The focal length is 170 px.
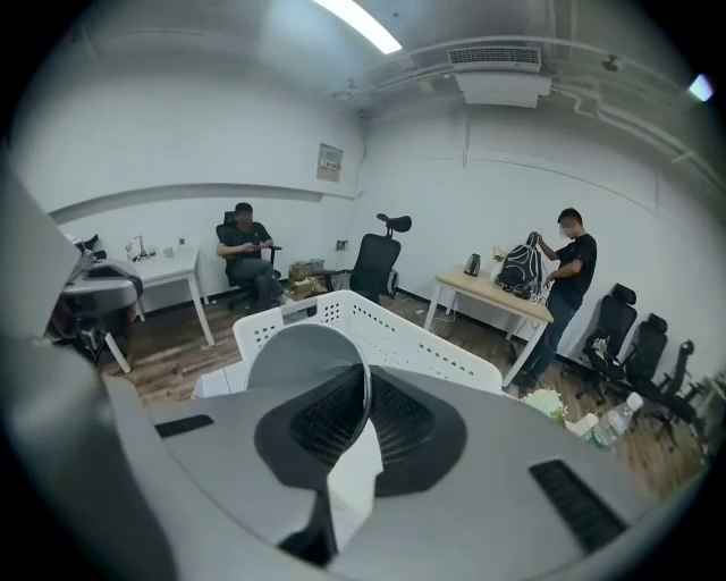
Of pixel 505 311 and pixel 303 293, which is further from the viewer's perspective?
pixel 303 293

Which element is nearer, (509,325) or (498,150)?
(498,150)

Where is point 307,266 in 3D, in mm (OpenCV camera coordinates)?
(-975, -320, 2736)

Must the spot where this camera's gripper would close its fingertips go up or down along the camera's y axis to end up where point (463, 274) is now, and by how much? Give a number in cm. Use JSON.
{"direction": "up", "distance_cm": 17.2}

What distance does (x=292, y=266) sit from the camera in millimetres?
2661

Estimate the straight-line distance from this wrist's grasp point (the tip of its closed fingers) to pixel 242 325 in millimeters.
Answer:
240

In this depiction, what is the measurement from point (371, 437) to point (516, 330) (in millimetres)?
2499

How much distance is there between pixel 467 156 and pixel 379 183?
4.778 feet

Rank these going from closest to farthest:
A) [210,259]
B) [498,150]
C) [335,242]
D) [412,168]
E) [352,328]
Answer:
1. [352,328]
2. [498,150]
3. [210,259]
4. [412,168]
5. [335,242]

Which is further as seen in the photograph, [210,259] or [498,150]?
[210,259]

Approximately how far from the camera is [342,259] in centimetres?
342.4

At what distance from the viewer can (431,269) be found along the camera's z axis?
8.065 ft

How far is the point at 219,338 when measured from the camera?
1.388m

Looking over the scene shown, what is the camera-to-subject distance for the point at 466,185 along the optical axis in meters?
1.838

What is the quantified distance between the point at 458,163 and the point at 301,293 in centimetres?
292.8

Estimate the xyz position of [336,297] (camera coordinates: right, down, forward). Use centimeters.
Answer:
(-7.1, 2.9, 39.1)

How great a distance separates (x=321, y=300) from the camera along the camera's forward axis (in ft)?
1.190

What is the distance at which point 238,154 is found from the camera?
1.494m

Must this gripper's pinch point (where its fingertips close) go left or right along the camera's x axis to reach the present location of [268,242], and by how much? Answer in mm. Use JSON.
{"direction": "left", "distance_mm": 1214}

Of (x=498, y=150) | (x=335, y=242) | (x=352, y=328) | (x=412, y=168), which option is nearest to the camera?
(x=352, y=328)

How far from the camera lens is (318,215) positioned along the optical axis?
8.821 feet

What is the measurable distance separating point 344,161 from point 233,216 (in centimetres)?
199.4

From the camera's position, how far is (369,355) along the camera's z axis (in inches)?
15.45

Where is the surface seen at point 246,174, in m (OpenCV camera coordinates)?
(-1.515, -1.403, 1.671)

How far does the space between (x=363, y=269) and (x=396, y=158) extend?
2.118 meters

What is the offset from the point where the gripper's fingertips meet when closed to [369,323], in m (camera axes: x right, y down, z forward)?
(0.012, 0.033, 0.270)

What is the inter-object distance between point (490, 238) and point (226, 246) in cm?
308.0
